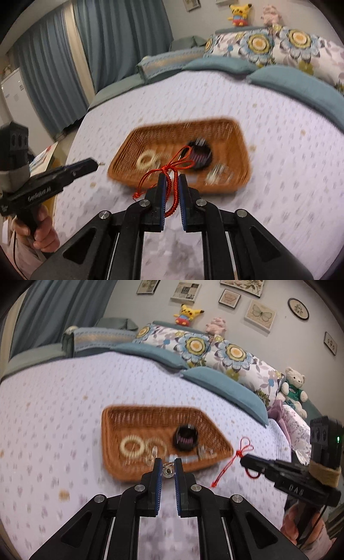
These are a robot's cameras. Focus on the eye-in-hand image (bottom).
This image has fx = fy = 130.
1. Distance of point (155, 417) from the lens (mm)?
347 mm
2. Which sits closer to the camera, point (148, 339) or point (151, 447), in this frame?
point (151, 447)
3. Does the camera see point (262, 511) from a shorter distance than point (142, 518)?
nope
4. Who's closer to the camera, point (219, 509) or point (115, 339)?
point (219, 509)
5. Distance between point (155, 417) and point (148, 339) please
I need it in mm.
983 mm
